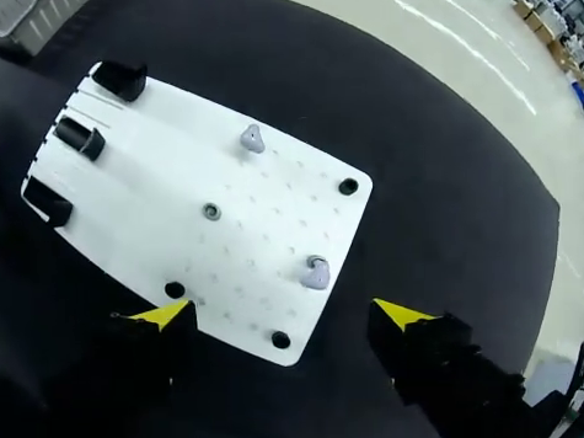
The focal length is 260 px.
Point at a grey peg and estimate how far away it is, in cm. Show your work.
Pixel: (319, 277)
Edge pixels: (312, 288), (323, 258)
Apparent size = √((323 - 312)² + (288 - 258)²) = 32 px
Real size ≈ 2.0 cm
Depth = focal length · real size / apparent size = 260 · 2.0 / 32 = 16.2 cm
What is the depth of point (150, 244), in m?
0.167
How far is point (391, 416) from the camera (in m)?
0.177
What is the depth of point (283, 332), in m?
0.168
